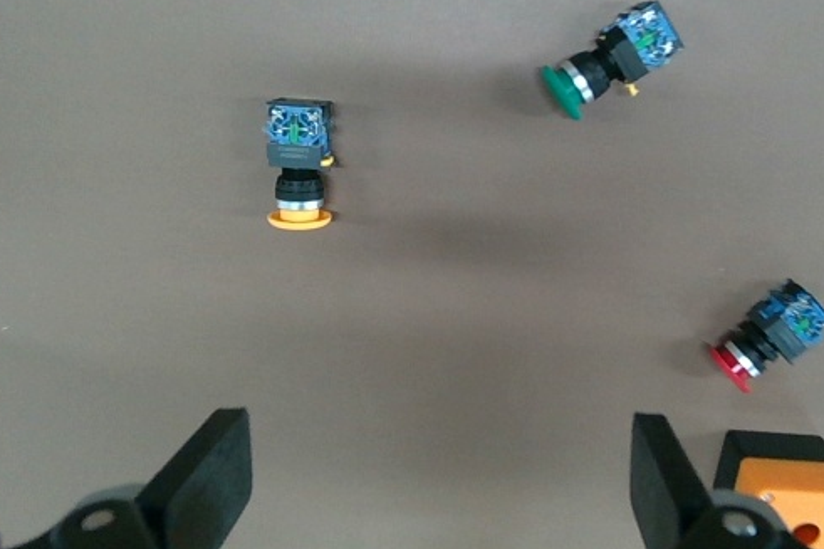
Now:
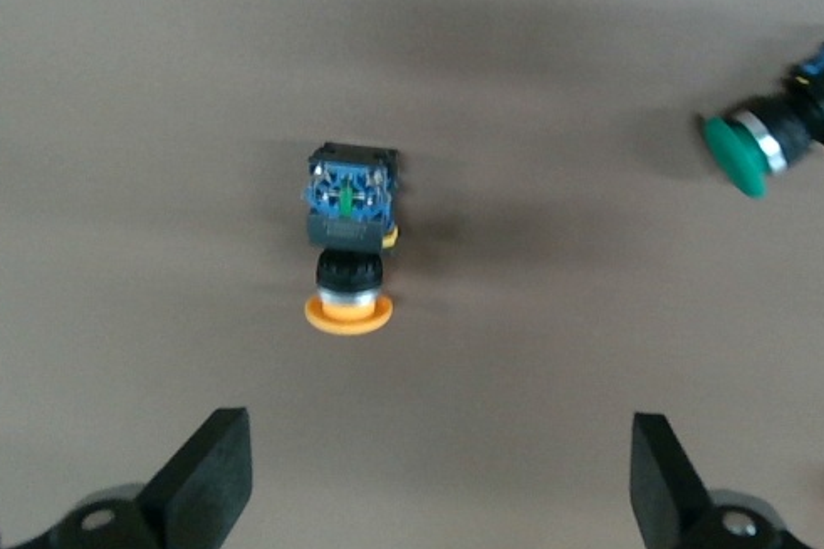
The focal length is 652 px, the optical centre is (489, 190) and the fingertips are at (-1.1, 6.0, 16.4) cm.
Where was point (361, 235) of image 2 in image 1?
[305, 155]
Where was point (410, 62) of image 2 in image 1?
[337, 38]
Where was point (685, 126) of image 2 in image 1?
[532, 76]
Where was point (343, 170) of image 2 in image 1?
[291, 110]
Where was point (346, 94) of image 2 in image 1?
[293, 63]
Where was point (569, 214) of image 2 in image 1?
[456, 143]
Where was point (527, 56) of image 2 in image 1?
[418, 33]
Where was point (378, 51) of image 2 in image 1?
[314, 32]
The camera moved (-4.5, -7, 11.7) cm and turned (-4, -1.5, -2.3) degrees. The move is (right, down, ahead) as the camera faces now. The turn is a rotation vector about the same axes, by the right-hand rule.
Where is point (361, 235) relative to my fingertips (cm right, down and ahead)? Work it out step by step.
Same point in image 1: (305, 155)
Lens distortion: small
Corrected for the turn = (305, 155) rotated by (4, 1.5, 2.3) degrees = (325, 102)
Shift in y = 102 - 235 = -133 px
Pixels from centre = 102 - 190 = -88 px
Depth = (focal length · move down - pixels from centre · move ahead) / shift = (652 · (-7) - (-88) · 11.7) / (-133) = (-4564 - (-1029.6)) / (-133) = -3534.4 / (-133) = 26.6 cm
Right of the camera = (x - centre x) · depth / focal length = (361 - 489) · 26.6 / 652 = -5.2 cm
Down from the camera = (y - centre y) · depth / focal length = (235 - 190) · 26.6 / 652 = 1.8 cm
From the fingertips = (right, down, depth) - fingertips = (-5.2, 1.8, 26.6) - (-1.1, 6.0, 16.4) = (-4.1, -4.2, 10.2) cm
Between the fingers? no
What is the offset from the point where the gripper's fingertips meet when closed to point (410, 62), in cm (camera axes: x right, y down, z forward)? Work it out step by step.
Same point in image 1: (337, 38)
Lens distortion: small
Corrected for the turn = (337, 38) rotated by (4, 1.5, 2.3) degrees = (359, -16)
Shift in y = -16 - 62 = -78 px
Pixels from centre = -16 - 190 = -206 px
Depth = (focal length · move down - pixels from centre · move ahead) / shift = (652 · (-7) - (-206) · 11.7) / (-78) = (-4564 - (-2410.2)) / (-78) = -2153.8 / (-78) = 27.6 cm
Right of the camera = (x - centre x) · depth / focal length = (410 - 489) · 27.6 / 652 = -3.3 cm
Down from the camera = (y - centre y) · depth / focal length = (62 - 190) · 27.6 / 652 = -5.4 cm
From the fingertips = (right, down, depth) - fingertips = (-3.3, -5.4, 27.6) - (-1.1, 6.0, 16.4) = (-2.2, -11.4, 11.2) cm
Between the fingers? no
